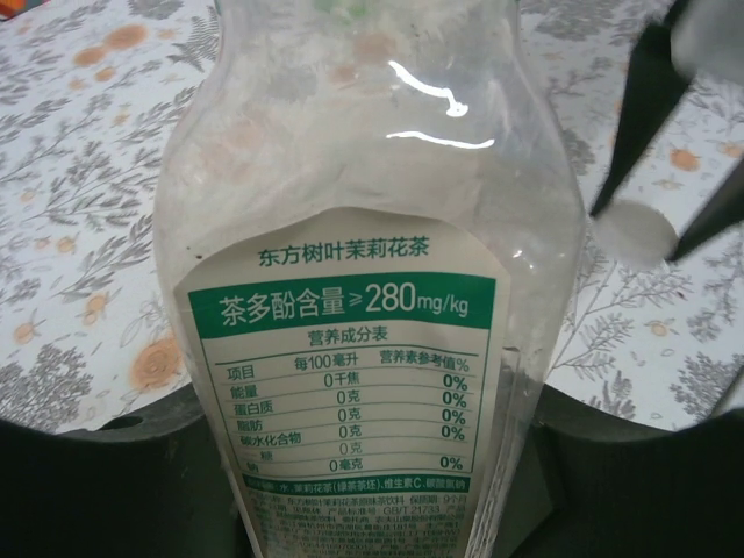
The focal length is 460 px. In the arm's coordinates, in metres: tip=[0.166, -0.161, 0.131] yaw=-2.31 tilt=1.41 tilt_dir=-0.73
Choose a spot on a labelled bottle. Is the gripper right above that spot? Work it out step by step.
Labelled bottle: at (367, 407)
Going straight down, the gripper lands at: (385, 427)
Offset right in the image ≈ 0.004 m
Offset up in the image ≈ -0.042 m, ignoring height (the point only appears above the landing spot because of the viewpoint)
Image right, in the arm's axes = (cos(yaw), sin(yaw)) = (cos(-2.31), sin(-2.31)) = (-0.674, -0.739)
Image up, in the arm's axes = (-sin(yaw), cos(yaw)) = (0.739, -0.674)
Move = offset right × image right + offset up × image up = 0.004 × (-0.674, -0.739) + (-0.042) × (0.739, -0.674) = (-0.034, 0.025) m
Target = tip + move = (0.166, -0.161) + (-0.034, 0.025) = (0.132, -0.136) m
Distance to move = √((-0.034)² + 0.025²) = 0.042 m
Lined up (within 0.02 m)? 0.042 ≥ 0.02, so no
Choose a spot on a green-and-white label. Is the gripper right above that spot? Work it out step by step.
Green-and-white label: at (344, 330)
Going straight down, the gripper lands at: (385, 427)
Offset right in the image ≈ 0.001 m
Offset up in the image ≈ -0.034 m, ignoring height (the point only appears above the landing spot because of the viewpoint)
Image right, in the arm's axes = (cos(yaw), sin(yaw)) = (cos(-2.31), sin(-2.31)) = (-0.674, -0.739)
Image up, in the arm's axes = (-sin(yaw), cos(yaw)) = (0.739, -0.674)
Move = offset right × image right + offset up × image up = 0.001 × (-0.674, -0.739) + (-0.034) × (0.739, -0.674) = (-0.026, 0.022) m
Target = tip + move = (0.166, -0.161) + (-0.026, 0.022) = (0.140, -0.139) m
Distance to move = √((-0.026)² + 0.022²) = 0.034 m
Lined up (within 0.02 m)? 0.034 ≥ 0.02, so no
